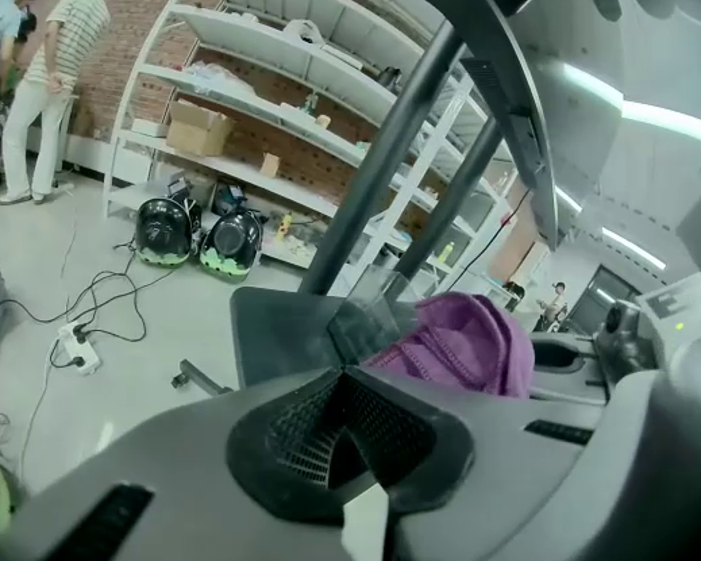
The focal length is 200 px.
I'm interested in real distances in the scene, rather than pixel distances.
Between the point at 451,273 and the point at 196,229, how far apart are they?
2.241m

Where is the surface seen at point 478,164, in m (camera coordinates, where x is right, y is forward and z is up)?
(0.256, 0.332, 0.225)

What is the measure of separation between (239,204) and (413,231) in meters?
1.913

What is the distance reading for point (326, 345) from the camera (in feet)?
0.778

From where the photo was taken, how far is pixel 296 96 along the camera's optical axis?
130.6 centimetres

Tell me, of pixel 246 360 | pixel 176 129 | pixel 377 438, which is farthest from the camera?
pixel 176 129

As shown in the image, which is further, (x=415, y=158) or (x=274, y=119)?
(x=415, y=158)

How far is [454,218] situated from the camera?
0.385 meters

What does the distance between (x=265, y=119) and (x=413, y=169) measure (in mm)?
1269

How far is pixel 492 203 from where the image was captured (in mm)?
1747

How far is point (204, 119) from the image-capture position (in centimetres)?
70.3

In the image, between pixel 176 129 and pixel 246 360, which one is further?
pixel 176 129

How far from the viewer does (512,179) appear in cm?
155.8

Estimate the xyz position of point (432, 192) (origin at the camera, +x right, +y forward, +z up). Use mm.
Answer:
(739, 1662, 772)

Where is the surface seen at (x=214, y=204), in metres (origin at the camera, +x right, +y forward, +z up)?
(-1.046, 1.318, 0.576)

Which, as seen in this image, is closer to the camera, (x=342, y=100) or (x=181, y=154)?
(x=181, y=154)

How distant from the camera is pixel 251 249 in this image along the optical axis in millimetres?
1088

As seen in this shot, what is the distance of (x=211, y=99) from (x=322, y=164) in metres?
1.134

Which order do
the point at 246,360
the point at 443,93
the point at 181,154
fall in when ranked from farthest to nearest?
the point at 443,93, the point at 181,154, the point at 246,360

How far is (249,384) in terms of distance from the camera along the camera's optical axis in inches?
5.89

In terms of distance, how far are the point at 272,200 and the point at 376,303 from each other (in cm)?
187.9

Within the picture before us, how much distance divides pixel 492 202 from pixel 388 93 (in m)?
1.459

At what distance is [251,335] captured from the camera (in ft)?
0.616
